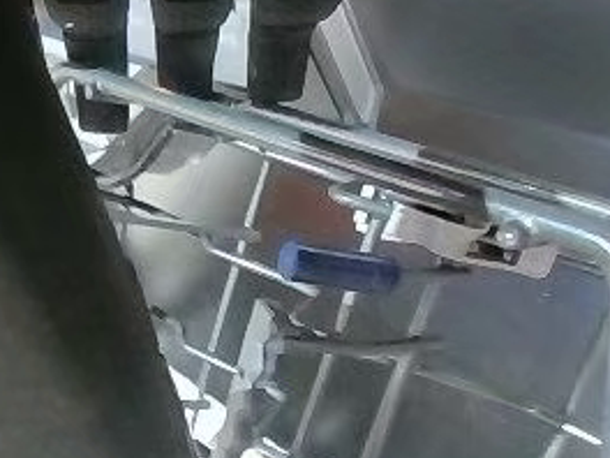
pixel (283, 10) z distance from camera (millimetres):
125
pixel (84, 225) observed depth (millimetres):
61
est. distance pixel (26, 359) to pixel (283, 10) (millimetres):
86
estimated depth of pixel (169, 79) (millimetres):
157
pixel (100, 264) camera range (millimetres):
64
camera-to-pixel (91, 211) distance (millimetres):
63
estimated 3D distance, pixel (169, 79) to pixel (91, 211) (millimetres):
100
pixel (26, 359) z distance from camera (millimetres):
58
